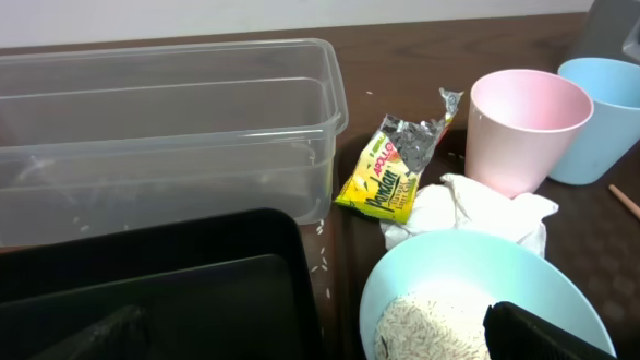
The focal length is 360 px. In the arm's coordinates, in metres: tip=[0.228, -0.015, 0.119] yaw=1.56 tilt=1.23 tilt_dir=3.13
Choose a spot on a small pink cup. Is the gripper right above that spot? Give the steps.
Small pink cup: at (530, 112)
Spot straight below the gripper: below the picture
Error right in the picture ≈ 0.167 m
Error up in the picture ≈ 0.200 m
Picture right, in the arm's axes = (cos(yaw), sin(yaw)) = (cos(1.56), sin(1.56)) = (0.011, 1.000)
Picture up, in the arm's axes = (-sin(yaw), cos(yaw)) = (-1.000, 0.011)
Move = error right × picture right + error up × picture up = 0.167 × (0.011, 1.000) + 0.200 × (-1.000, 0.011) = (-0.198, 0.169) m
New position = tip + move = (0.228, -0.015) + (-0.198, 0.169) = (0.030, 0.154) m
Length of the move = √((-0.198)² + 0.169²) = 0.260 m
Lined up (within 0.02 m)? 0.260 ≥ 0.02, so no
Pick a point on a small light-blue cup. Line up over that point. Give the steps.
Small light-blue cup: at (625, 87)
Spot straight below the gripper: below the picture
Error right in the picture ≈ 0.245 m
Error up in the picture ≈ 0.218 m
Picture right, in the arm's axes = (cos(yaw), sin(yaw)) = (cos(1.56), sin(1.56)) = (0.011, 1.000)
Picture up, in the arm's axes = (-sin(yaw), cos(yaw)) = (-1.000, 0.011)
Move = error right × picture right + error up × picture up = 0.245 × (0.011, 1.000) + 0.218 × (-1.000, 0.011) = (-0.215, 0.247) m
New position = tip + move = (0.228, -0.015) + (-0.215, 0.247) = (0.013, 0.232) m
Length of the move = √((-0.215)² + 0.247²) = 0.327 m
Lined up before the move (within 0.02 m)? 0.327 ≥ 0.02, so no
